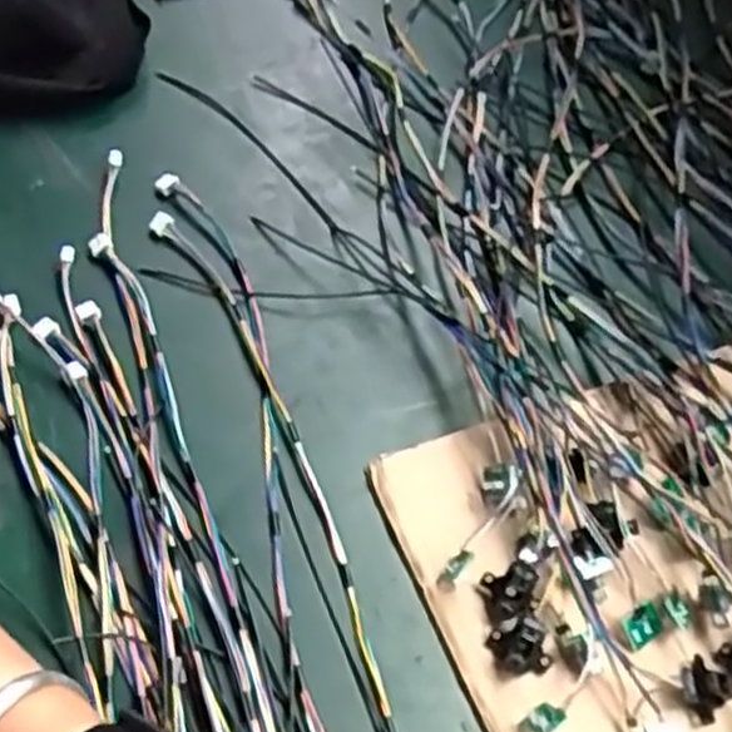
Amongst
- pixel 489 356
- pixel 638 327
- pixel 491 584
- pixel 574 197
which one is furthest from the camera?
pixel 574 197

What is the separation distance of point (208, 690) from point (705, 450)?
0.736ft

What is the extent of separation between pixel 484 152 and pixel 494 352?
0.143m

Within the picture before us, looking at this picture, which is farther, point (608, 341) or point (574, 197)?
point (574, 197)

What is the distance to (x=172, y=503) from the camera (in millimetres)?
385

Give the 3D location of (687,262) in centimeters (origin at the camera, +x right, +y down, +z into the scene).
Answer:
(14.2, -4.4, 47.5)

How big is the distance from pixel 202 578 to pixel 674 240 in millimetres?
274

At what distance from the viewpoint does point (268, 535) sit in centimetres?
38.5

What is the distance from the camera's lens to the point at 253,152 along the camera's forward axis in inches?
20.10

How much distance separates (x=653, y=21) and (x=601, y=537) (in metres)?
0.326

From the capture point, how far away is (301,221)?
1.589ft

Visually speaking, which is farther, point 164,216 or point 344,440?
point 164,216

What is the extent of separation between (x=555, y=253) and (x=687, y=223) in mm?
62

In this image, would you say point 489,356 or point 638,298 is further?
point 638,298

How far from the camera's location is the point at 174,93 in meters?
0.524

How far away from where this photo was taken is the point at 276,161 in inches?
19.87

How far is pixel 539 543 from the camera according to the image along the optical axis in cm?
38.5

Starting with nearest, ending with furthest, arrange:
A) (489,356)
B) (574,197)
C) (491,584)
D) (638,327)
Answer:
(491,584) → (489,356) → (638,327) → (574,197)

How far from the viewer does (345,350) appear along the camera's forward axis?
44.5 cm

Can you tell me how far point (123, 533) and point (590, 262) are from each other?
0.831ft

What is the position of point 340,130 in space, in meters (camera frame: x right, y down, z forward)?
(-0.016, -0.120, 0.519)

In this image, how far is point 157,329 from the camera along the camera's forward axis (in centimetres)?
42.6

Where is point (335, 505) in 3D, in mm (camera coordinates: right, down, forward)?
(-14, 59, 400)
